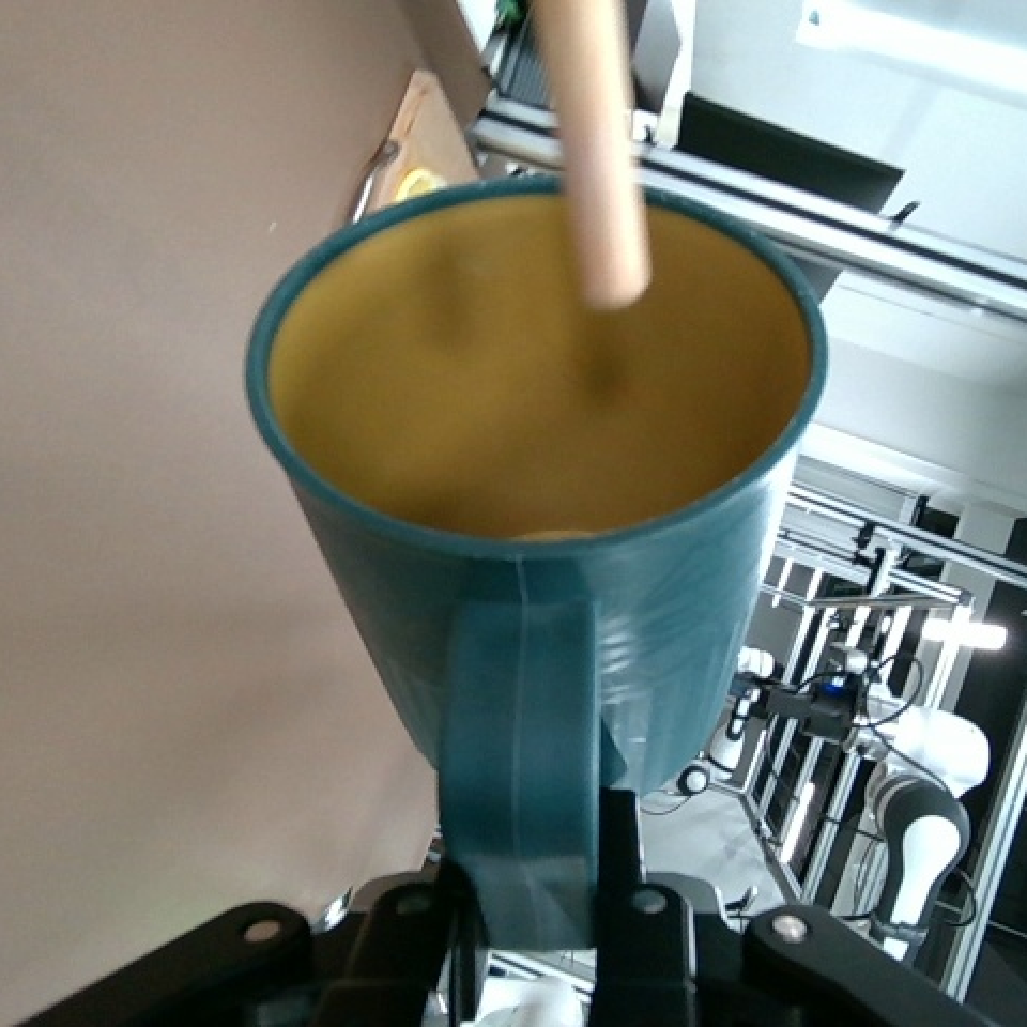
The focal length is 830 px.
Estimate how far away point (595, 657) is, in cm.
10.4
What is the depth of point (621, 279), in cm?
13.1
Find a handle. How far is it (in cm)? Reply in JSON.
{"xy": [520, 722], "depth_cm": 9.9}
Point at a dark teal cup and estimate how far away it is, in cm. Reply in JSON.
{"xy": [540, 482], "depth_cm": 18.6}
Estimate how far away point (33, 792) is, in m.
0.461
